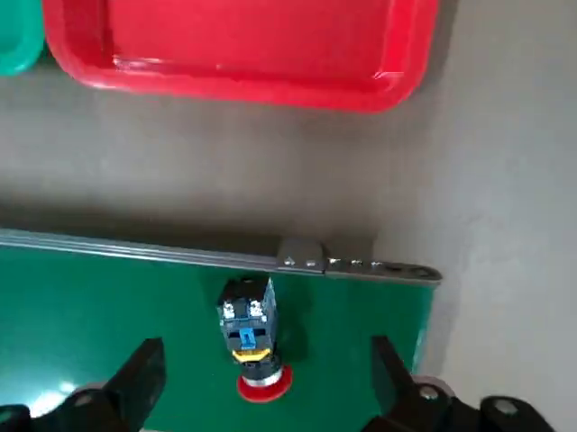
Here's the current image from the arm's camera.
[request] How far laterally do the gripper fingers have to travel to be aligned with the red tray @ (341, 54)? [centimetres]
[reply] right by 4.7 cm
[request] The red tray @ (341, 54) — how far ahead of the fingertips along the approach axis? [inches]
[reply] 4.9 in
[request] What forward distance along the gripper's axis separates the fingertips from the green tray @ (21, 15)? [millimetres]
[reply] 131 mm
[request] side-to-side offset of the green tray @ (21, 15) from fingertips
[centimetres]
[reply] left by 19.6 cm
